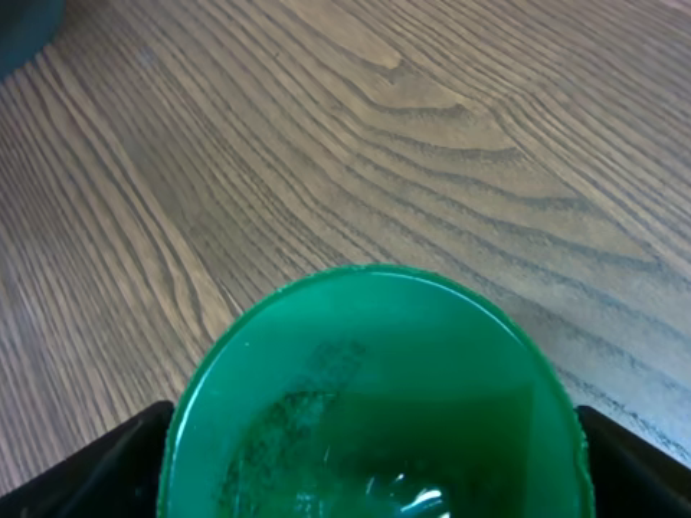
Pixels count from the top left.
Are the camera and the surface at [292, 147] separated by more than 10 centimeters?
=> yes
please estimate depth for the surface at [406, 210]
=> about 17.6 centimeters
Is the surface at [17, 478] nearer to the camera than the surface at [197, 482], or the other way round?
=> the surface at [197, 482]
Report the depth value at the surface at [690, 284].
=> about 13.8 centimeters
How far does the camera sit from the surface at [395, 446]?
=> about 7.8 centimeters
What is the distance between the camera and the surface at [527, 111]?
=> about 17.7 centimeters
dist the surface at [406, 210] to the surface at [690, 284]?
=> about 9.7 centimeters
